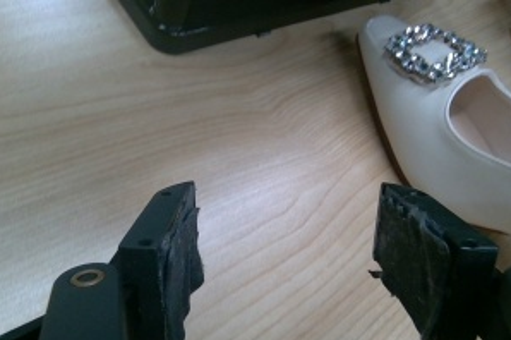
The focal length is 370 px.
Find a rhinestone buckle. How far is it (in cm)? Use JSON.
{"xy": [427, 72], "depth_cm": 19.2}
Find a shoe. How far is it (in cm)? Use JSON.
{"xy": [491, 188], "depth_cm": 17.6}
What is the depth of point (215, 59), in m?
0.20
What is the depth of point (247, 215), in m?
0.17
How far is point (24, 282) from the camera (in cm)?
12.8
